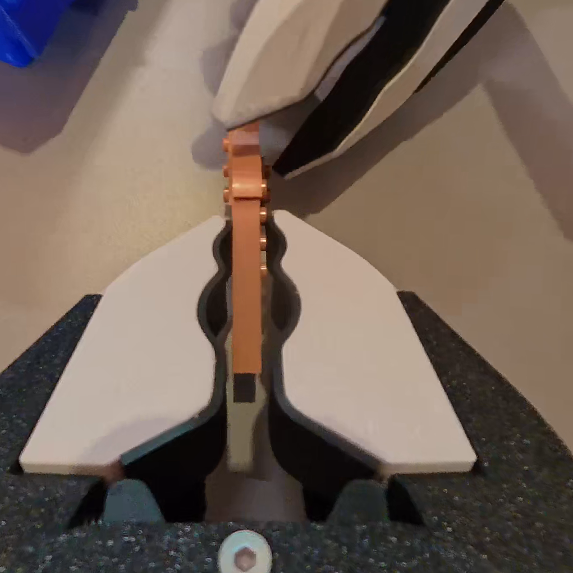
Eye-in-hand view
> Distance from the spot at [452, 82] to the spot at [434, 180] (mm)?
Somewhere around 51 millimetres.
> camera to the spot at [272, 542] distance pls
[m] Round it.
Roughly 0.05 metres.
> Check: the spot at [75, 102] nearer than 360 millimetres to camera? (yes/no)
yes
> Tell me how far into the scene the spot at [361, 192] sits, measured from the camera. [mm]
Its depth is about 190 millimetres.
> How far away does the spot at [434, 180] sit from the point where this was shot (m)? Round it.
0.20 metres or so.
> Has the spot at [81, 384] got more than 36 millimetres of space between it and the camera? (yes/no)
yes
